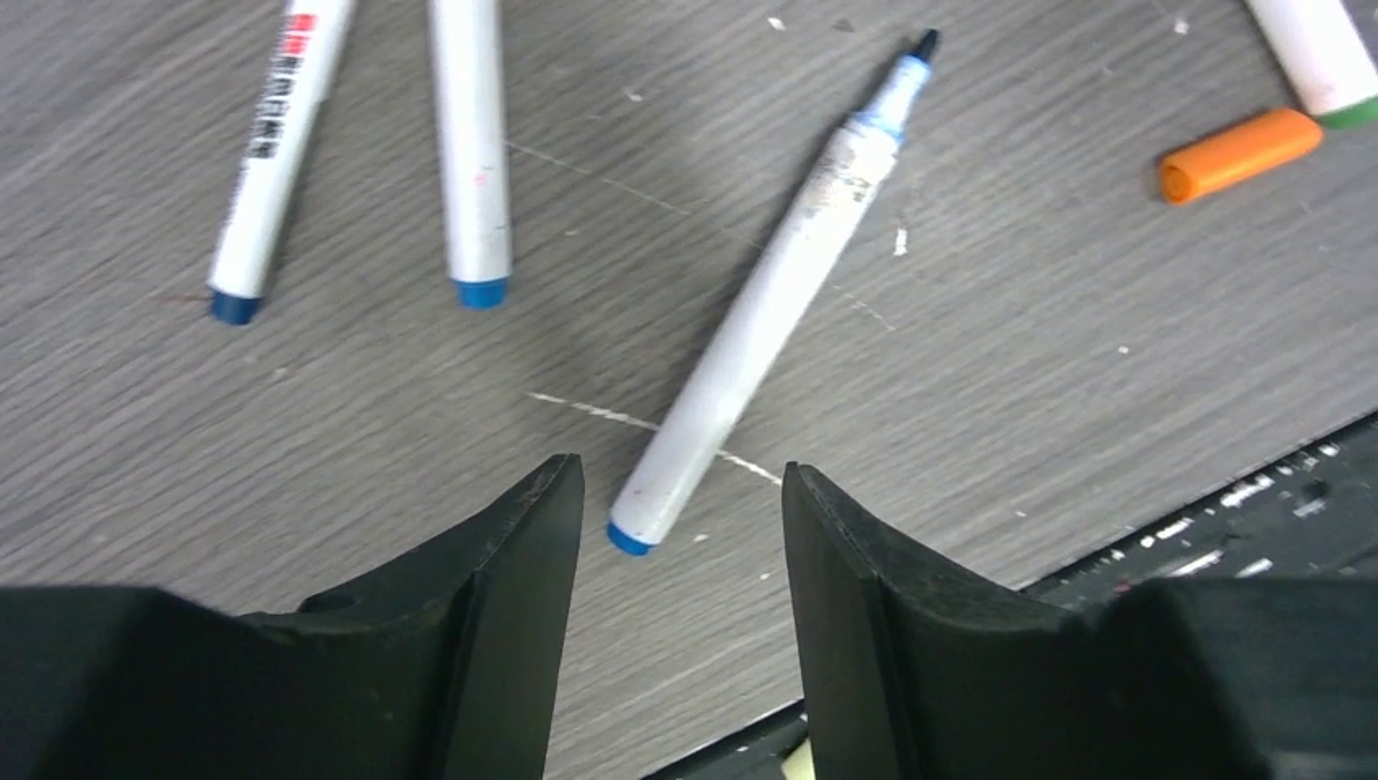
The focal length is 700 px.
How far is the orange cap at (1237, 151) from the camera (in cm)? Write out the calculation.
Real span: about 1.3 cm
Endpoints: (1228, 128), (1249, 178)
Apparent span = sqrt((1249 - 1228)^2 + (178 - 128)^2) = 54 px
Depth = focal length * real span / apparent span = 700 * 1.3 / 54 = 16.9 cm
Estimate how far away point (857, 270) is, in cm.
17.1
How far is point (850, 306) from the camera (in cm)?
17.4
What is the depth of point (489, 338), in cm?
16.8
